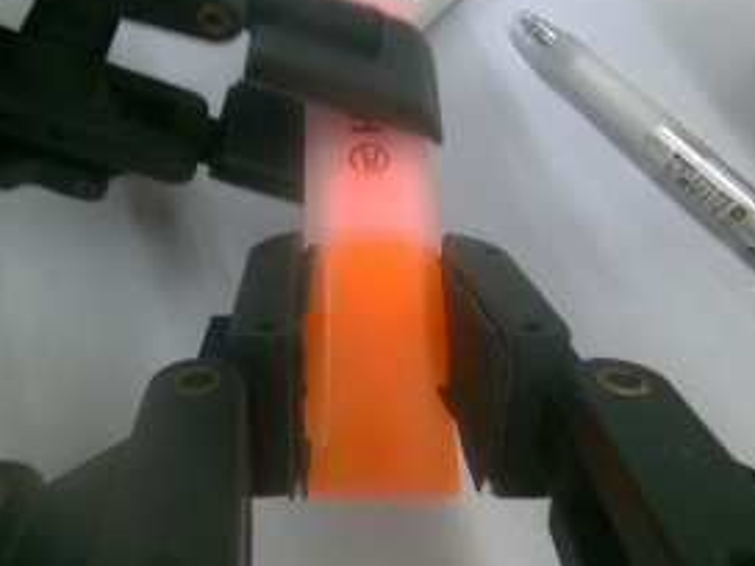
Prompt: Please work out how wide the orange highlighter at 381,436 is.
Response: About 1.8 centimeters.

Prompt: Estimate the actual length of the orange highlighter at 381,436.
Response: About 5.2 centimeters.

